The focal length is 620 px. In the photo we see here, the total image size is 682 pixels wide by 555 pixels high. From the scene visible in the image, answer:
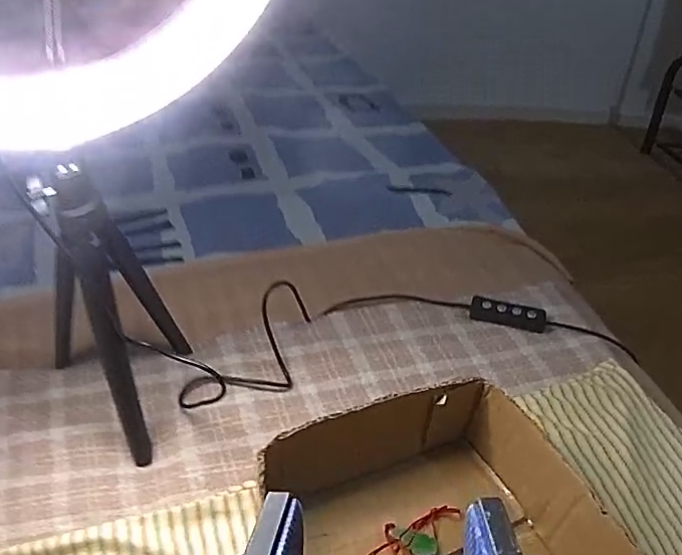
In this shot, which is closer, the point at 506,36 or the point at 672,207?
the point at 672,207

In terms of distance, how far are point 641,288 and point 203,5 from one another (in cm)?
119.0

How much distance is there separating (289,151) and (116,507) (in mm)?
590

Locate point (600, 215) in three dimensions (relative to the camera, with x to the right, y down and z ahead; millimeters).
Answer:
(652, -170, 1478)

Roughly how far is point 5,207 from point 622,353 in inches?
28.14

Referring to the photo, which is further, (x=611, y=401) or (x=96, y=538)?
(x=611, y=401)

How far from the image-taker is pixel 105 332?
1.257ft

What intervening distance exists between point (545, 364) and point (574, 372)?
0.03 metres

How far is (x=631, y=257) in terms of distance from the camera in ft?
4.36

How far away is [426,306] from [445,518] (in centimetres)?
23.0

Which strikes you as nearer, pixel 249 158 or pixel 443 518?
pixel 443 518

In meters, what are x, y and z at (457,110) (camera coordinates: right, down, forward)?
(0.360, -0.535, 1.895)

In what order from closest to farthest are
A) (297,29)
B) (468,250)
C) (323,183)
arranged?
(468,250) < (323,183) < (297,29)

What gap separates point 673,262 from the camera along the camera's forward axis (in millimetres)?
1332

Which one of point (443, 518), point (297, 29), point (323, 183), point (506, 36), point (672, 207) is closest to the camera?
point (443, 518)

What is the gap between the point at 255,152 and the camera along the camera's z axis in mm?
845

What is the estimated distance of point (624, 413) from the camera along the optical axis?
45.5 centimetres

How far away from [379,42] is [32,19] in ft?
5.05

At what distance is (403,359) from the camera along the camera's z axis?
503mm

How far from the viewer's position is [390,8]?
64.57 inches

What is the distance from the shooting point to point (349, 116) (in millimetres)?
985

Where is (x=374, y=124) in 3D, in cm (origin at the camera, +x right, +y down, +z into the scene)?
(5.1, -24.5, 97.0)

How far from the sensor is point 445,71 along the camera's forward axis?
5.934ft
